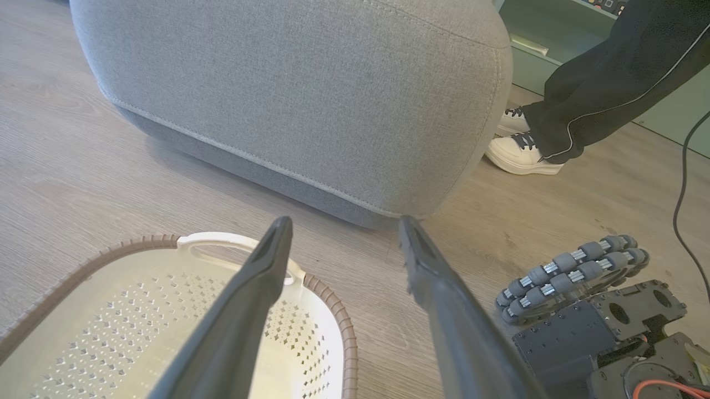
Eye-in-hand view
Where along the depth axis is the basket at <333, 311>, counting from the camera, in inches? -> 8.9 inches
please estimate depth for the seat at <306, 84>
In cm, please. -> 28.7 centimetres
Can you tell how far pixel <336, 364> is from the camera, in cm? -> 21.4 centimetres
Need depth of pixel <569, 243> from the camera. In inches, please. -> 25.0 inches
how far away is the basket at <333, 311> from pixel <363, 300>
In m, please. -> 0.191 metres
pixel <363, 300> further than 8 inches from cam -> Yes
